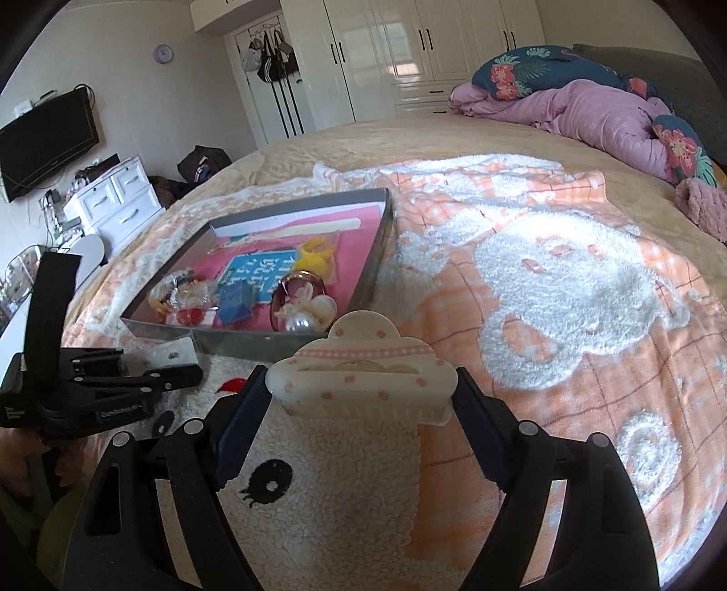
For this image, is the surface at (175, 330) less than 50 centimetres away from the camera?
yes

For this image, is the surface at (131, 327) less than 52 centimetres away from the camera?
yes

For this image, is the surface at (578, 230) less than 41 centimetres away from the camera?
yes

For this image, is the surface at (235, 131) less than 500 centimetres away from the camera?
yes

For this image, is the surface at (338, 101) less than 310 centimetres away from the camera?
yes

For this image, is the surface at (265, 456) less than 30 centimetres away from the camera?
yes

Can you tell how far the surface at (383, 398) is from the camera?
~9.6 centimetres

Please determine how far apart the surface at (235, 131) and the surface at (131, 327) are.
~325.8 centimetres

